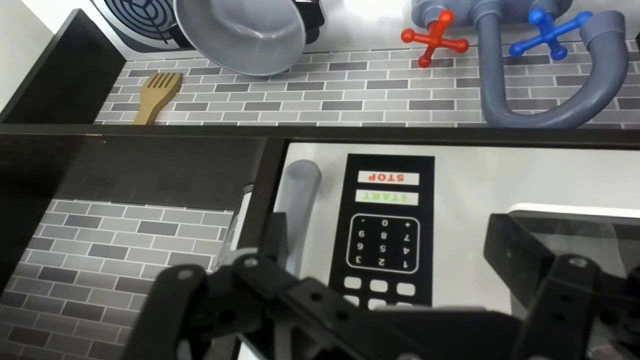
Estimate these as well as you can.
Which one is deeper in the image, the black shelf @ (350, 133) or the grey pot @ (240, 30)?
the grey pot
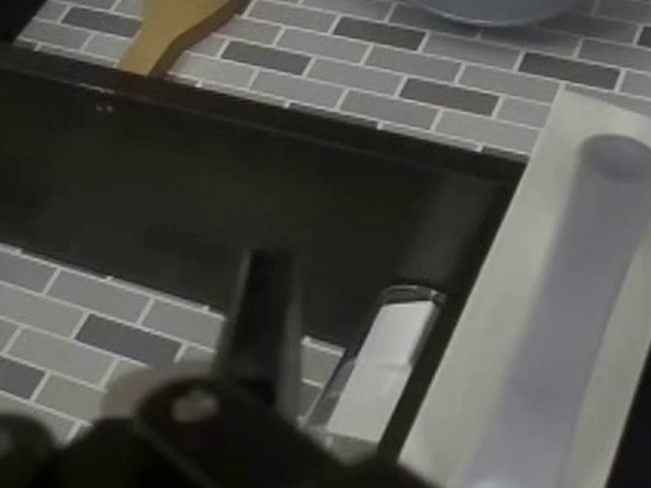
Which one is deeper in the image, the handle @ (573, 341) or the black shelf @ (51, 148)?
the black shelf
